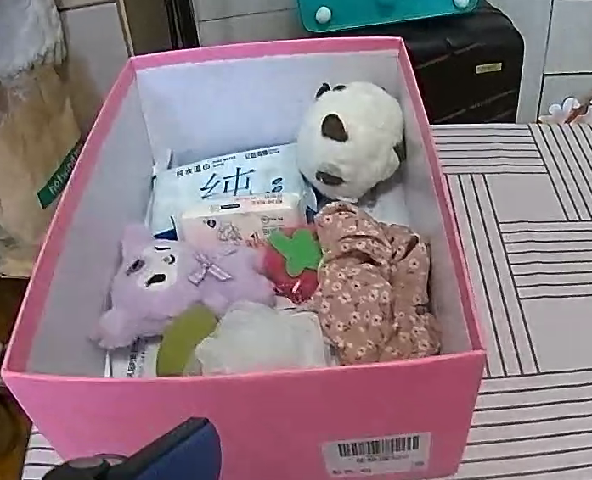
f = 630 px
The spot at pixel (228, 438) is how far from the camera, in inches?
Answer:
10.5 in
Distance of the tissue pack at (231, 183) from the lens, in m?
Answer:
0.469 m
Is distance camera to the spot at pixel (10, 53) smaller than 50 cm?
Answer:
no
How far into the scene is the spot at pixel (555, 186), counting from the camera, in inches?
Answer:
18.5 in
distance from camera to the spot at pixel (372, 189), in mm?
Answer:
471 mm
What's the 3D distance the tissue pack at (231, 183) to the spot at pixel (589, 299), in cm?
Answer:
26.7 cm
